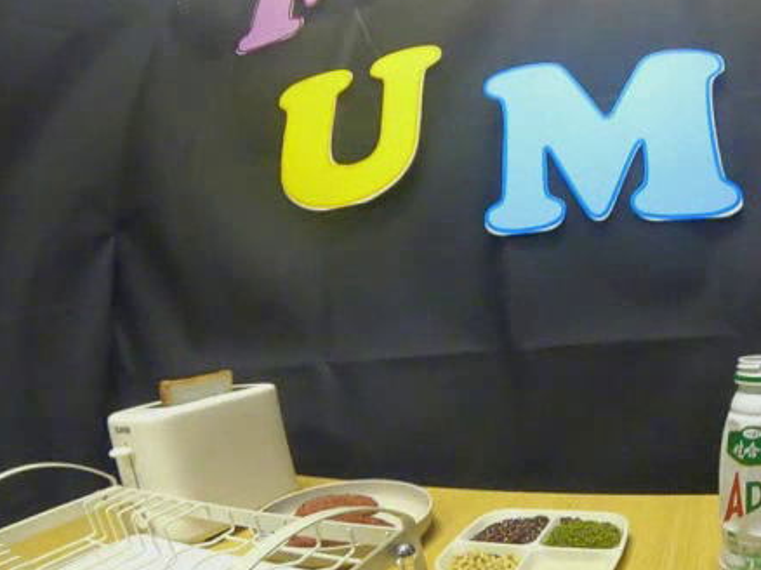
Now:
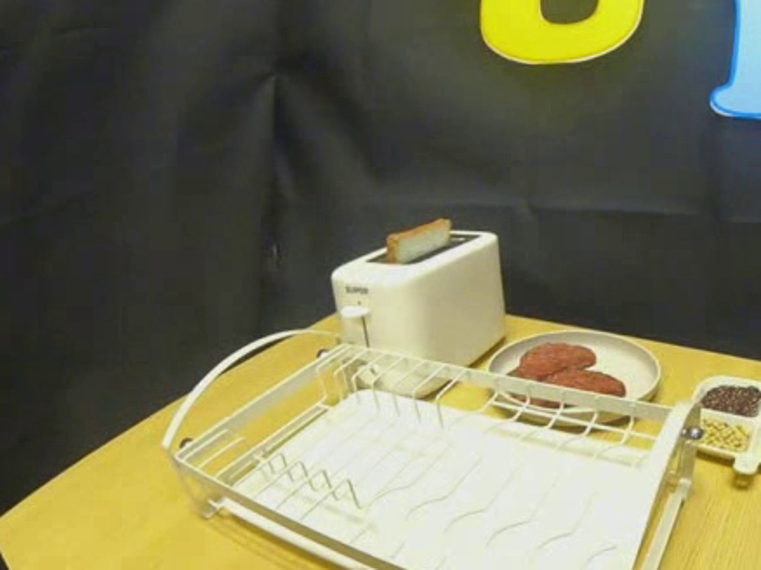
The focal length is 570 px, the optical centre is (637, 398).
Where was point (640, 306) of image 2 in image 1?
[440, 456]
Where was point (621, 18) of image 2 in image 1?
[400, 149]
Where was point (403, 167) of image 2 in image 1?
[217, 332]
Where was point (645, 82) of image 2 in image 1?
[426, 213]
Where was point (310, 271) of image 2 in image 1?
hidden
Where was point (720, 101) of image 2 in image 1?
[494, 221]
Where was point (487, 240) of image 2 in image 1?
[264, 388]
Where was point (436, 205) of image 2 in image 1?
[246, 362]
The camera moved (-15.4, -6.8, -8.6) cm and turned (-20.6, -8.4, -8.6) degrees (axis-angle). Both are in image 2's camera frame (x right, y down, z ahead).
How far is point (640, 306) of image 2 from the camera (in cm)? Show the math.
Same point in image 1: (440, 456)
Lens distortion: too large to triangulate
Depth ~ 86.2 cm
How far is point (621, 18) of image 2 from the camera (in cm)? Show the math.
Same point in image 1: (400, 149)
Lens distortion: too large to triangulate
Depth ~ 64.8 cm
